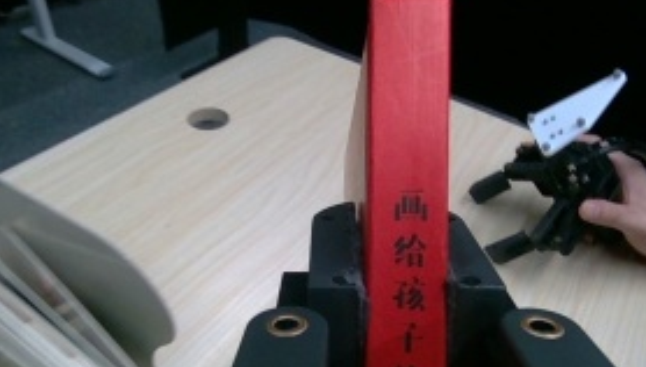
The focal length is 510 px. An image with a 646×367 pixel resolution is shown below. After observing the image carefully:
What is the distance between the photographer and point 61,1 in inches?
95.33

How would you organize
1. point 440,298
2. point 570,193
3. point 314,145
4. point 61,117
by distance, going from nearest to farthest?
point 440,298 → point 570,193 → point 314,145 → point 61,117

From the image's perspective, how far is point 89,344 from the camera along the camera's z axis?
23.7 cm

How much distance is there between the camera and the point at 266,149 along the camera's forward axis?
1.893 ft

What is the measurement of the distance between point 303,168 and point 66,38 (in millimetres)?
2032

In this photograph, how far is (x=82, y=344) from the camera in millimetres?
235

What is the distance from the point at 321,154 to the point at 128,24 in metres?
2.069

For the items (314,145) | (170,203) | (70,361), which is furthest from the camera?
(314,145)

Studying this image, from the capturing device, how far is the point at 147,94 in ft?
6.201

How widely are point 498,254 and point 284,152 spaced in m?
0.259

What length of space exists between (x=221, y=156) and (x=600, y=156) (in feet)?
1.227

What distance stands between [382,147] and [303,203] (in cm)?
43.6

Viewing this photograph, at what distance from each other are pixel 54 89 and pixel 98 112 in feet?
0.784

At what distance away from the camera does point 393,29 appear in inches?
3.20

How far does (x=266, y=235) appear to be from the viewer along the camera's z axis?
475mm

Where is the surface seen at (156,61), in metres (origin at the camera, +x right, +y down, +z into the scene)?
(-0.669, -0.490, 2.085)

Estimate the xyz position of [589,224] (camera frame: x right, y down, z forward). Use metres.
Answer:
(0.259, 0.040, 0.480)

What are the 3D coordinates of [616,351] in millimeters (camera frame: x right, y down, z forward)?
(244, 140, 401)

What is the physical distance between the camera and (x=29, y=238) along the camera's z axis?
27.3cm

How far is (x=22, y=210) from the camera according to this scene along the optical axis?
257 millimetres

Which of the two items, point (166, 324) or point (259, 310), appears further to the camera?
point (259, 310)

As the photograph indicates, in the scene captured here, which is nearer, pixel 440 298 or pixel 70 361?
pixel 440 298

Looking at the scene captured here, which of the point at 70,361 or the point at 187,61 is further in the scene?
the point at 187,61
